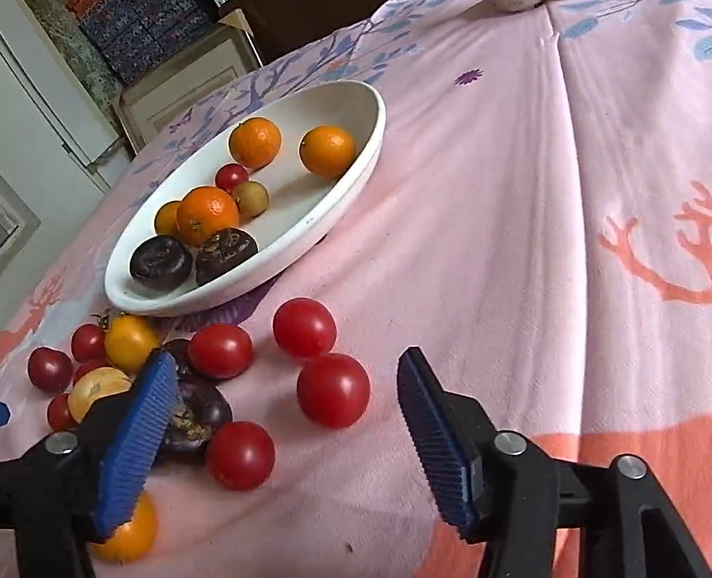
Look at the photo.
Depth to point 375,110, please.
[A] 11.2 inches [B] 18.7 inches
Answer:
[A] 11.2 inches
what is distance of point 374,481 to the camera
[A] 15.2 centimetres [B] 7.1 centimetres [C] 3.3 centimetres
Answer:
[A] 15.2 centimetres
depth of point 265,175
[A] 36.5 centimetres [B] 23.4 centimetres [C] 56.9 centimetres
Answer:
[A] 36.5 centimetres
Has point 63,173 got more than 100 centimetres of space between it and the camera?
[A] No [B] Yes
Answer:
[B] Yes
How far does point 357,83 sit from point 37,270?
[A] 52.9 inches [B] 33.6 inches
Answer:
[A] 52.9 inches
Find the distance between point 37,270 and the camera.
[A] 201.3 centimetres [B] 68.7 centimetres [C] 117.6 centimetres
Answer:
[C] 117.6 centimetres
